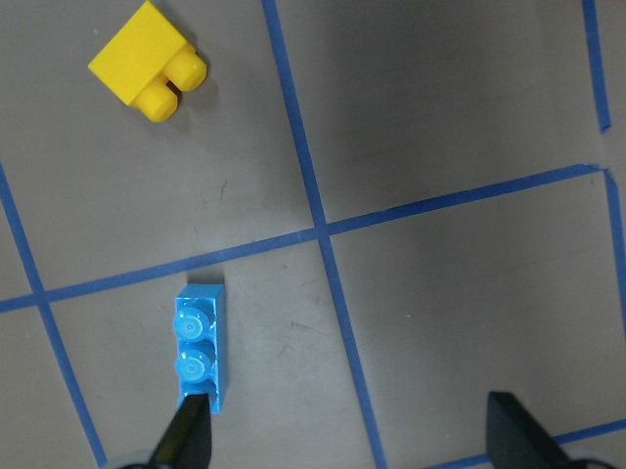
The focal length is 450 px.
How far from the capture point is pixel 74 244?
368 mm

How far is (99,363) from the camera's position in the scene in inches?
15.23

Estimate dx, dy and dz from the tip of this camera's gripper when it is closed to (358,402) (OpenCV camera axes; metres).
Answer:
(0.025, 0.089, 0.240)

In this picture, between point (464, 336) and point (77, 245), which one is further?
point (464, 336)

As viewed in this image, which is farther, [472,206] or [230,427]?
[230,427]

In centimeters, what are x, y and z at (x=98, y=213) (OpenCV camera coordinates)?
(-17.4, -1.8, 36.4)

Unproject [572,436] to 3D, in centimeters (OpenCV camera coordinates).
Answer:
(23.5, 18.3, 41.3)

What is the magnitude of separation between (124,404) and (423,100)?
358 mm

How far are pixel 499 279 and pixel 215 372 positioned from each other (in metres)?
0.24

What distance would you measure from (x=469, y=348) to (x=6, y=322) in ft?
1.29

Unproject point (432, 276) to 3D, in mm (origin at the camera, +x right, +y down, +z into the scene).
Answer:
(99, 33, 382)

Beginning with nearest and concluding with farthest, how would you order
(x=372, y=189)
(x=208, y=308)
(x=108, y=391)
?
(x=208, y=308) < (x=372, y=189) < (x=108, y=391)

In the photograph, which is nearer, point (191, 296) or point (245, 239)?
point (191, 296)

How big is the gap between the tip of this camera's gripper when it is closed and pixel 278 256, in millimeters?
223

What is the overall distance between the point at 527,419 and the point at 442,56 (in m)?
0.30

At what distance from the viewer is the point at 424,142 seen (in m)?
0.36

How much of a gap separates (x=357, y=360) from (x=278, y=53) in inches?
10.23

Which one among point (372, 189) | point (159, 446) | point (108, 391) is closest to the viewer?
point (159, 446)

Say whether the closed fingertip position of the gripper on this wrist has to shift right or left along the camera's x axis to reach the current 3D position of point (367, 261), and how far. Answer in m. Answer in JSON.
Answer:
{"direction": "right", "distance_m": 0.031}

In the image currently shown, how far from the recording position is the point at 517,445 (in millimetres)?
122

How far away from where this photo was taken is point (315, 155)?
1.185ft

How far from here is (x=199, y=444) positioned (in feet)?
0.43

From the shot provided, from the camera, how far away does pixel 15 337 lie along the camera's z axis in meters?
0.38

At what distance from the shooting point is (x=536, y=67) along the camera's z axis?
0.35 m

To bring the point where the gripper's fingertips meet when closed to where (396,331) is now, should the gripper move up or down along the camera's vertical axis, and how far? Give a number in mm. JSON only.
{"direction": "down", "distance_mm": 25}

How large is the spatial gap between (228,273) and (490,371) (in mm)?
244

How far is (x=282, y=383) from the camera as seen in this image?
0.40 meters
